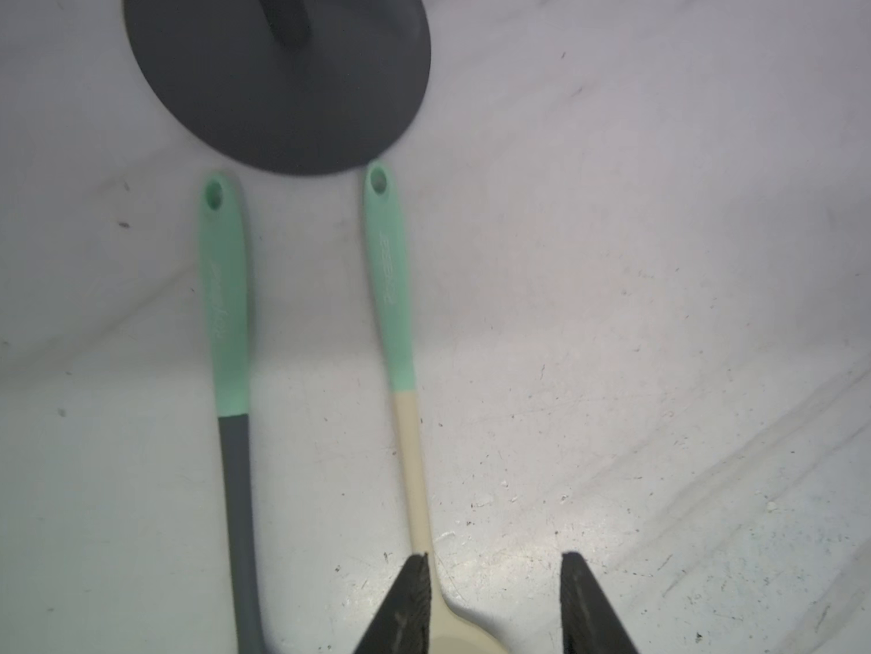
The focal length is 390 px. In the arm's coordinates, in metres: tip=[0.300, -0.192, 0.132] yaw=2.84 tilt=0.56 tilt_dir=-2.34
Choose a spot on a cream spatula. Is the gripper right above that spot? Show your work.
Cream spatula: at (408, 470)
Going straight down, the gripper lands at: (430, 456)
Error right in the picture ≈ -0.011 m
Error up in the picture ≈ -0.006 m
Picture right, in the arm's axes = (cos(yaw), sin(yaw)) = (cos(2.84), sin(2.84)) = (-0.955, 0.297)
Picture up, in the arm's axes = (-sin(yaw), cos(yaw)) = (-0.297, -0.955)
Move = error right · picture right + error up · picture up = -0.011 · (-0.955, 0.297) + (-0.006) · (-0.297, -0.955) = (0.012, 0.002) m
New position = tip + move = (0.300, -0.192) + (0.012, 0.002) = (0.312, -0.190) m
Distance to move = √(0.012² + 0.002²) = 0.012 m
Lined up (within 0.02 m)? 0.012 < 0.02, so yes
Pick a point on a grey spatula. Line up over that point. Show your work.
Grey spatula: at (234, 470)
Going straight down, the gripper lands at: (430, 456)
Error right in the picture ≈ -0.091 m
Error up in the picture ≈ 0.000 m
Picture right, in the arm's axes = (cos(yaw), sin(yaw)) = (cos(2.84), sin(2.84)) = (-0.955, 0.297)
Picture up, in the arm's axes = (-sin(yaw), cos(yaw)) = (-0.297, -0.955)
Move = error right · picture right + error up · picture up = -0.091 · (-0.955, 0.297) + 0.000 · (-0.297, -0.955) = (0.087, -0.027) m
New position = tip + move = (0.300, -0.192) + (0.087, -0.027) = (0.387, -0.219) m
Distance to move = √(0.087² + (-0.027)²) = 0.091 m
Lined up already (within 0.02 m)? 0.091 ≥ 0.02, so no
